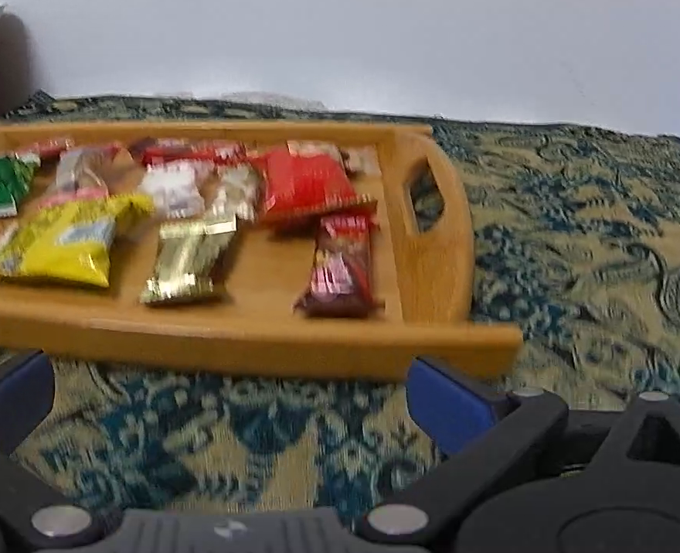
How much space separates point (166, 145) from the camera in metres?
0.378

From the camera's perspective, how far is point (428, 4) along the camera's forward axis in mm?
580

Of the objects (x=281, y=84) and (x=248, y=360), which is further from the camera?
(x=281, y=84)

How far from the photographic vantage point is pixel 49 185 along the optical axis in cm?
35.4

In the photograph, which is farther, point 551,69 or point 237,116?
point 551,69

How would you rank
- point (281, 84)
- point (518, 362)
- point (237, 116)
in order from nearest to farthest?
point (518, 362) < point (237, 116) < point (281, 84)

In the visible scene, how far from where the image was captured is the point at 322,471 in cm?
19.4

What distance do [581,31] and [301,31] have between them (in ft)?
1.073

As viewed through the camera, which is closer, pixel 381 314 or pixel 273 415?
pixel 273 415

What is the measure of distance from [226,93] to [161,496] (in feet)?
1.823

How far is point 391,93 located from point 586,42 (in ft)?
0.799

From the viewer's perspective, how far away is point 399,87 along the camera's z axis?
632mm

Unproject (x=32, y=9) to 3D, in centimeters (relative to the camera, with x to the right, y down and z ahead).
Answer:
(-38.1, -33.6, 59.5)

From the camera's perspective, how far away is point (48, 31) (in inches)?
24.07

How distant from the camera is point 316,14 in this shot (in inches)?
23.35

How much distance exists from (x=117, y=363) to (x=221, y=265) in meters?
0.069

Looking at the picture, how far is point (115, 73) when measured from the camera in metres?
0.638

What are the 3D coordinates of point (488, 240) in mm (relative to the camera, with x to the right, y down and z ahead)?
(88, -20, 334)

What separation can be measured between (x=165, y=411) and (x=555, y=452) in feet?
0.526

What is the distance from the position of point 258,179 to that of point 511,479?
28.2 cm

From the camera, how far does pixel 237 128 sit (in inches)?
16.41

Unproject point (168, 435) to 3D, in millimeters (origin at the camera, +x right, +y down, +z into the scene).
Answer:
(-61, 60, 201)

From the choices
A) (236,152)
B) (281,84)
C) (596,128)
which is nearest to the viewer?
(236,152)
